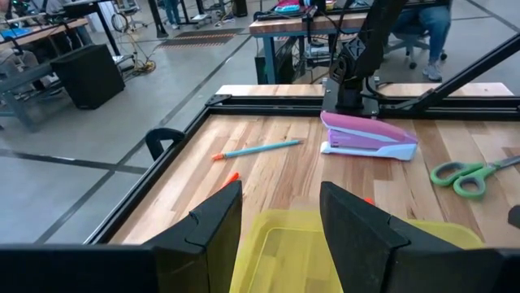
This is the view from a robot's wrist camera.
> do i go right to grab the orange pencil at (236,175)? True or false?
False
> How close are the fingertips to the stapler, distance-wise, in millimeters? Digits only.
408
